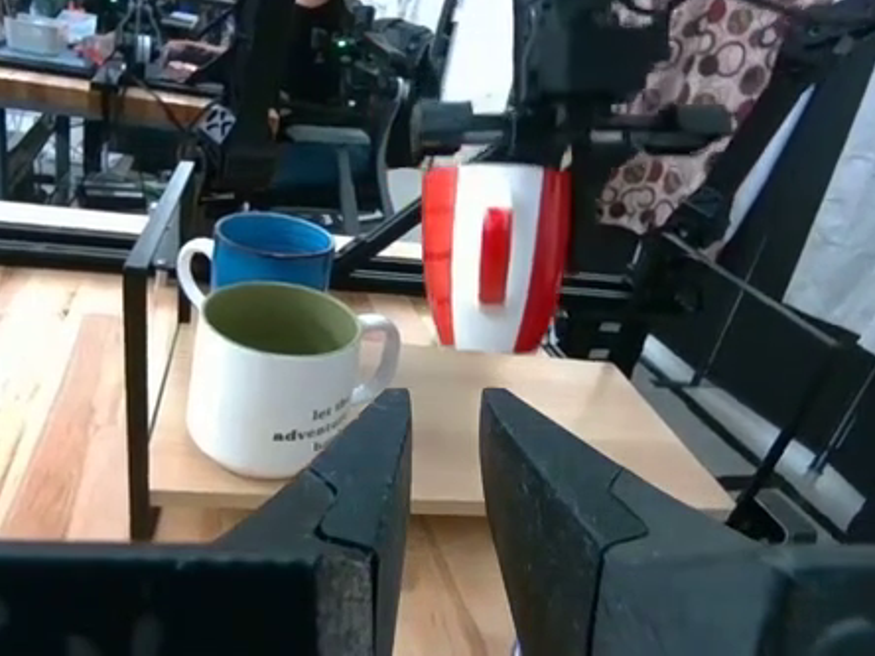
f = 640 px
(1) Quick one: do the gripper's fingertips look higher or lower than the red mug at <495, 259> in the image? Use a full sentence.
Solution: In the image, the gripper's fingertips appear lower than the red mug at <495, 259>.
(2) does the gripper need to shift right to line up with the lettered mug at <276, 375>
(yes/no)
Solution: no
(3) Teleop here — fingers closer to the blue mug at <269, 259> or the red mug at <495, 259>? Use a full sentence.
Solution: The jaws are nearer to one of the blue mug at <269, 259> and the red mug at <495, 259>, namely the red mug.
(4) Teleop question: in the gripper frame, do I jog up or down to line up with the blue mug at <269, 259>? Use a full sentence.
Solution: In the end effector's frame, pointing straight at the blue mug at <269, 259> requires the gripper to move down.
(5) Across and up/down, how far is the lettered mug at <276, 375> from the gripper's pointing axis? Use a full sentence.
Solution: To line the gripper up with the lettered mug at <276, 375> in its own frame, it should move 2.9 inches to the left and 3.8 inches down.
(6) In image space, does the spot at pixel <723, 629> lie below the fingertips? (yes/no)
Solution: Yes.
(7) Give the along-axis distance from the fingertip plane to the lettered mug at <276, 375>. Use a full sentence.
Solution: The gripper's remaining advance to be level with the lettered mug at <276, 375> is 8.5 inches.
